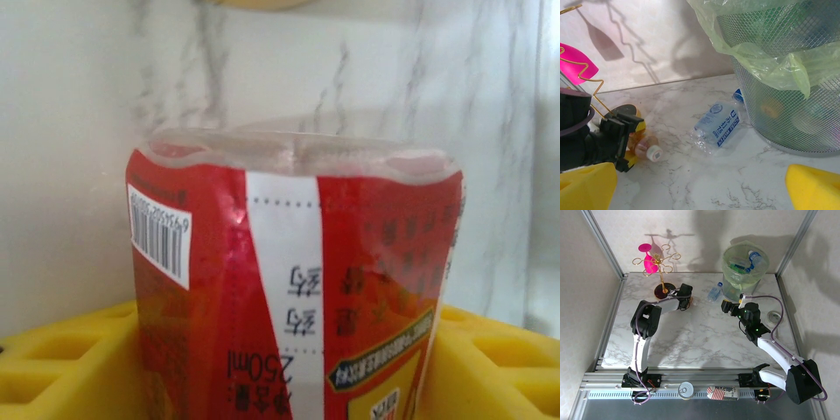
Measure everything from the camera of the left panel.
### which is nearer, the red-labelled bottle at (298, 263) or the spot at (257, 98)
I'd say the red-labelled bottle at (298, 263).

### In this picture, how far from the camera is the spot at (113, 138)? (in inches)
Close to 3.0 in.

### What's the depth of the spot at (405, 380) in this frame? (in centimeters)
That's 6.3 cm.

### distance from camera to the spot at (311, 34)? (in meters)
It's 0.104 m away.

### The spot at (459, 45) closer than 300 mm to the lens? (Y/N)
Y

